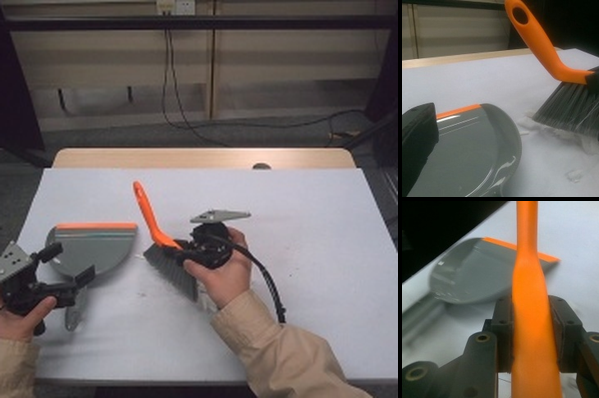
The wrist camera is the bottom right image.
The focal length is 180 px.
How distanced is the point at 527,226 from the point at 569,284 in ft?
0.423

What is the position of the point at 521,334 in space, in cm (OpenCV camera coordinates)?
(1.0, 1.6, 8.3)

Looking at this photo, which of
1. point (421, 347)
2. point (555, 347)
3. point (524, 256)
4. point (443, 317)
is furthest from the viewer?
point (443, 317)

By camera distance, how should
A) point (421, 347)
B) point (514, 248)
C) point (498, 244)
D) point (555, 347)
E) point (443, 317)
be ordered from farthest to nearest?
point (498, 244) → point (514, 248) → point (443, 317) → point (421, 347) → point (555, 347)

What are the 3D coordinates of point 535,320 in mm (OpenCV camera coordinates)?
(17, 10, 85)

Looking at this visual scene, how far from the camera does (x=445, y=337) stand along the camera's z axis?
0.235 meters

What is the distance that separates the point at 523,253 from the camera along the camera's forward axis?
0.104m

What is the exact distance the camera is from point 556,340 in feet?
0.261

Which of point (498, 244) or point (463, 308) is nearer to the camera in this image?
point (463, 308)

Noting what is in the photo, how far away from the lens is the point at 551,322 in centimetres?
8.7

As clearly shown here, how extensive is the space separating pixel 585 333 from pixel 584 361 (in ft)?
0.036

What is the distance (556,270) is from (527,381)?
18.7 cm

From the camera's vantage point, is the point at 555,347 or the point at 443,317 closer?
the point at 555,347

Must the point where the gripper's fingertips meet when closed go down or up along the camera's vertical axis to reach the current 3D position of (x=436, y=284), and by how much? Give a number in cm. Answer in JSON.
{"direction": "up", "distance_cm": 2.8}

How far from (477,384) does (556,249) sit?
247 millimetres

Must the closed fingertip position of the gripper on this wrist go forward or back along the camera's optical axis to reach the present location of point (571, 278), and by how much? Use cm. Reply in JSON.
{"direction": "forward", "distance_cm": 10.2}

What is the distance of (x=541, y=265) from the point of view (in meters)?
0.238

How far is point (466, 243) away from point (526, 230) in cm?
25.9

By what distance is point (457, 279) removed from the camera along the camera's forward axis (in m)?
0.299

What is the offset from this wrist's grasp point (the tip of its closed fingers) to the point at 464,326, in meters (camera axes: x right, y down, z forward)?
(-0.063, 0.029, 0.122)

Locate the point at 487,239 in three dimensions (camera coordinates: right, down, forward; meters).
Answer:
(-0.024, -0.113, 0.342)

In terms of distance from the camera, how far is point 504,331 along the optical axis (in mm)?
76

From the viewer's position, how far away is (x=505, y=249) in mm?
297

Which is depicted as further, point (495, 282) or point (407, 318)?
point (495, 282)

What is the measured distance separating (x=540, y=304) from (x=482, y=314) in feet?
0.502

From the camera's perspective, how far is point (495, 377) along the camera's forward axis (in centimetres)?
5.1

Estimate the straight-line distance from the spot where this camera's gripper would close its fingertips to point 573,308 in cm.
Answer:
9.8
